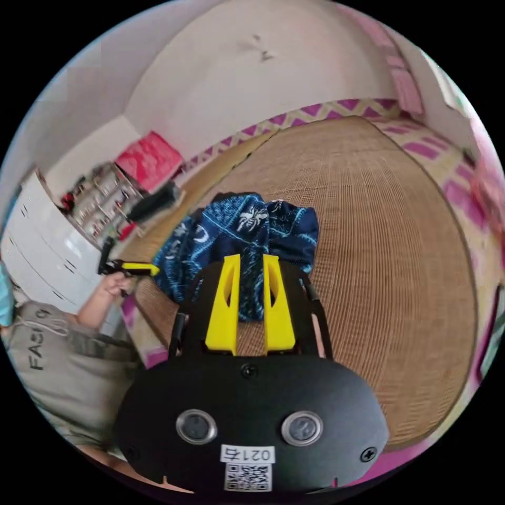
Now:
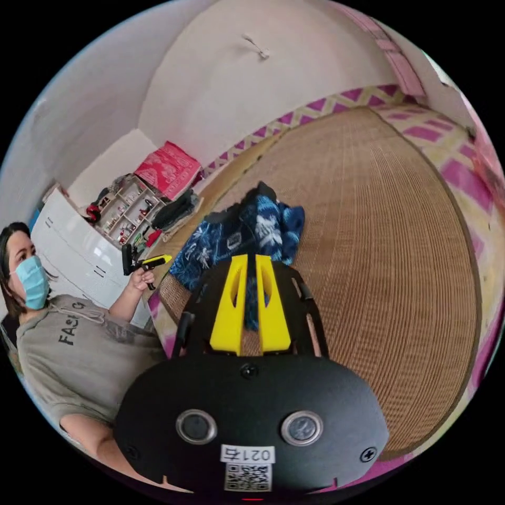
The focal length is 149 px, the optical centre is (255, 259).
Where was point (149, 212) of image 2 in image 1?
[125, 204]
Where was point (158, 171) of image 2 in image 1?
[139, 161]
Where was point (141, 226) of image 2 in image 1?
[115, 219]
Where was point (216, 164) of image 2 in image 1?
[200, 158]
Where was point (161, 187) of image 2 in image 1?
[140, 178]
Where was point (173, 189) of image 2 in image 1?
[152, 181]
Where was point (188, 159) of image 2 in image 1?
[170, 151]
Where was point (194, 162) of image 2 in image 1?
[177, 155]
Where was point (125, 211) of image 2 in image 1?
[100, 201]
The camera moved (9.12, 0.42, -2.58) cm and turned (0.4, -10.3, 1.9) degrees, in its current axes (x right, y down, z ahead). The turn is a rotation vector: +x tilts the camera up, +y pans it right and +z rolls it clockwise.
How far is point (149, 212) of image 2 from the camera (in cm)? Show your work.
In image 1: (125, 204)
Lens distortion: too large to triangulate
Depth by eye ≈ 338.4 cm
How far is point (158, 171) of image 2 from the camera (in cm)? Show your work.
In image 1: (139, 161)
Lens distortion: too large to triangulate
Depth by eye ≈ 296.6 cm
